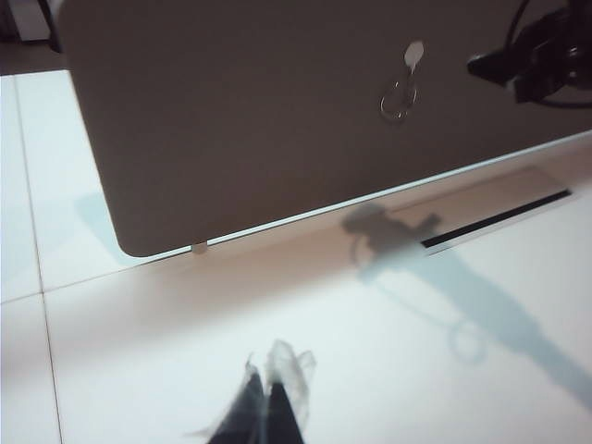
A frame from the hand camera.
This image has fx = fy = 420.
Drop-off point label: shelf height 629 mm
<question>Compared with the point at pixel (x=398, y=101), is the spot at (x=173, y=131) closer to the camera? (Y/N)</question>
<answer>Y</answer>
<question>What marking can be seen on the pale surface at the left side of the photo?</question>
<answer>Thin dark lines meet there, like the seams between tiles or panels.</answer>
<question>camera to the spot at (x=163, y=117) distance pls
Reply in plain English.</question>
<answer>It's roughly 17.1 inches from the lens.</answer>
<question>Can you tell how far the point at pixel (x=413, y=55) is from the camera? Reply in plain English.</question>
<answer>Approximately 21.6 inches.</answer>
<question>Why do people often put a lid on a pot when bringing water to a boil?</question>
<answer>A lid traps heat and steam, so the water boils sooner.</answer>
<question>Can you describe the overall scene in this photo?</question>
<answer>A large dark grey panel with a rounded corner stands over a pale, smooth surface. A small loop hangs on the panel, and a dark object at the upper right is partly out of view. Soft shadows fall across the pale surface, and dark pointed tips with something whitish and wispy around them show at the bottom edge.</answer>
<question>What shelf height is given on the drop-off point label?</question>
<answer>629 mm</answer>
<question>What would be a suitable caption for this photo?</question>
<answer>A gripper's view of a dark grey panel above a pale surface crossed by soft shadows.</answer>
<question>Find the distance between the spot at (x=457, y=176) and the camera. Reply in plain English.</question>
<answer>Approximately 32.3 inches.</answer>
